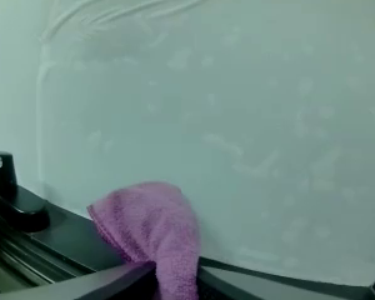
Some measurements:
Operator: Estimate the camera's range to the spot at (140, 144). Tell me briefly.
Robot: 14.4 centimetres or so.
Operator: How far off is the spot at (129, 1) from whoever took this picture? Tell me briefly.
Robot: Roughly 13.1 centimetres from the viewpoint.
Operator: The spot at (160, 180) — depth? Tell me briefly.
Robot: Close to 14.4 centimetres.
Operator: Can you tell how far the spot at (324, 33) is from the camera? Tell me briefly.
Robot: Approximately 11.0 centimetres.
